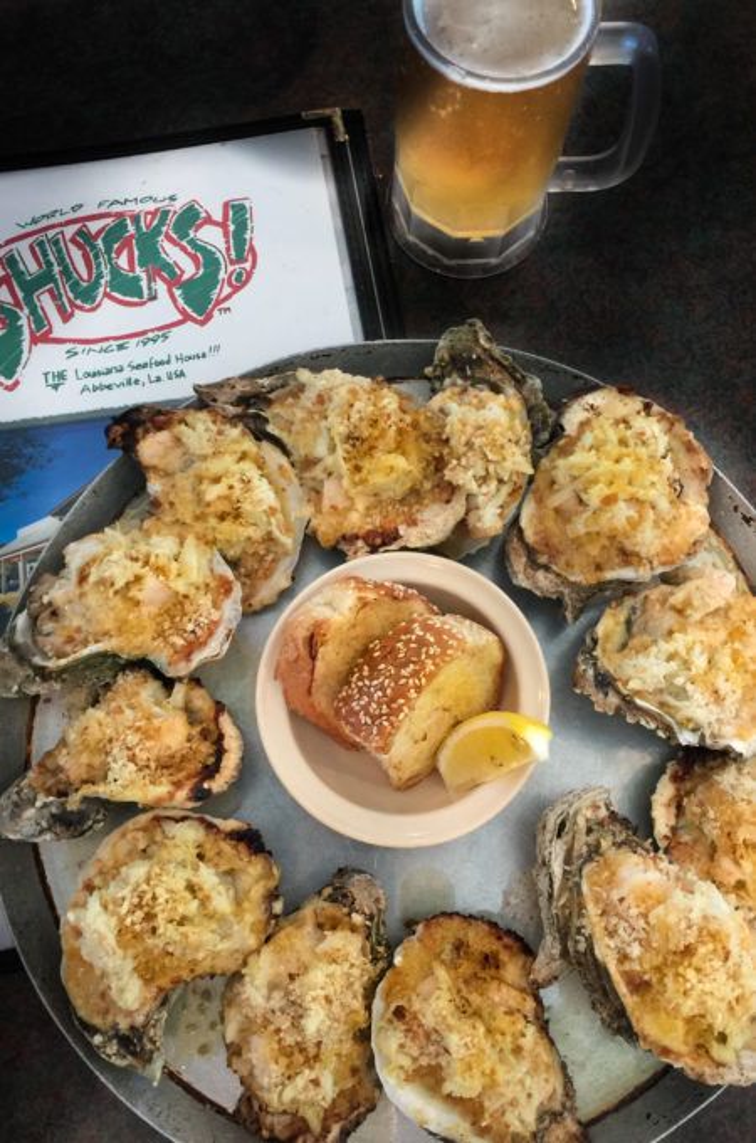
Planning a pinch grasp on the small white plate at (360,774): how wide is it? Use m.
0.12
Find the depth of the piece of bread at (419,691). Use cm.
63
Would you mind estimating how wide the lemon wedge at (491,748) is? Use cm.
3
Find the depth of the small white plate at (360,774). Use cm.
66
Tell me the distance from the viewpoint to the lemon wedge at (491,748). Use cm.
62
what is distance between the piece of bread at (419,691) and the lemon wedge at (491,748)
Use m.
0.04
